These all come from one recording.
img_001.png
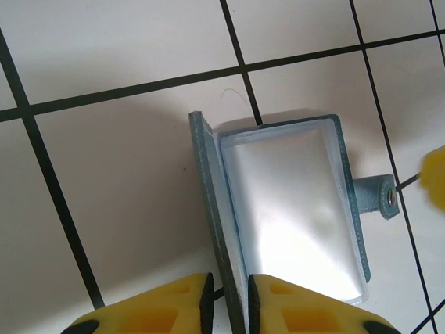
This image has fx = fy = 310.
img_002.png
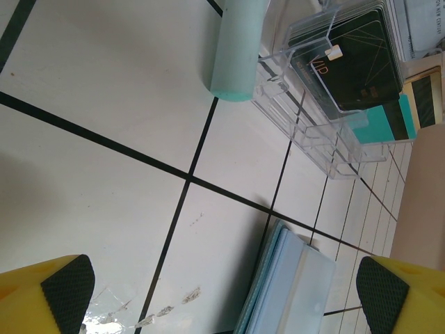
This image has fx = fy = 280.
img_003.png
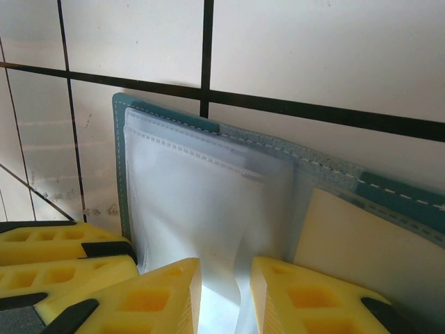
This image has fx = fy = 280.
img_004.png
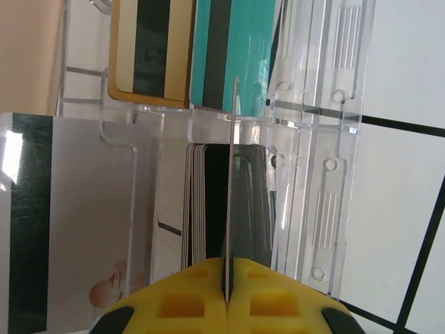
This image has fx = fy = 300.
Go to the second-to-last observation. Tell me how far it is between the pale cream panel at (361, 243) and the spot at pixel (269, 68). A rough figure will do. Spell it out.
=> Five centimetres
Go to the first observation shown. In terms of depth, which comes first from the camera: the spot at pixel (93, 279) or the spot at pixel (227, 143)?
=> The spot at pixel (93, 279)
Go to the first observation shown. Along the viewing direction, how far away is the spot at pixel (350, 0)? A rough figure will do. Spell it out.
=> Twenty centimetres
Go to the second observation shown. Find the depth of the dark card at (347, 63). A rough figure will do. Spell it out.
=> Eighteen centimetres
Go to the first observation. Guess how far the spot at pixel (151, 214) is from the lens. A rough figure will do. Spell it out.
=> Thirteen centimetres
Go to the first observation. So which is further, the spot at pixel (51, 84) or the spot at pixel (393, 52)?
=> The spot at pixel (393, 52)
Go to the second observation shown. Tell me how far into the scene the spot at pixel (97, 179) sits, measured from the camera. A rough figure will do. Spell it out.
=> Twelve centimetres
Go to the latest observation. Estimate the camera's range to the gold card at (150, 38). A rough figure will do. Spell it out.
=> Twelve centimetres
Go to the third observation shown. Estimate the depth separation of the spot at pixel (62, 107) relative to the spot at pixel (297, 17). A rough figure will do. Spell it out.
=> Nine centimetres
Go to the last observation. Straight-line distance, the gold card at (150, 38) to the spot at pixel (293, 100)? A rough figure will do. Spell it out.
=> Nine centimetres
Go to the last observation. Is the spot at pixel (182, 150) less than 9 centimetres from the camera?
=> No
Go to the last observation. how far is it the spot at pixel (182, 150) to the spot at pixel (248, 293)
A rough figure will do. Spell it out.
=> Fifteen centimetres
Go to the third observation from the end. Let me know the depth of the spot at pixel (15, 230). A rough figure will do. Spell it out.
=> Ten centimetres
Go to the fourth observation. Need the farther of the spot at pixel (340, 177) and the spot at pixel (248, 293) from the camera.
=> The spot at pixel (340, 177)
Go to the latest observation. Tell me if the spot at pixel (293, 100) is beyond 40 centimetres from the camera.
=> No
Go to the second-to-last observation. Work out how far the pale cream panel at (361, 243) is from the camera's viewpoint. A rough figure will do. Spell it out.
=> Seven centimetres
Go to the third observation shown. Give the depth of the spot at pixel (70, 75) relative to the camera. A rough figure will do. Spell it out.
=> Fifteen centimetres
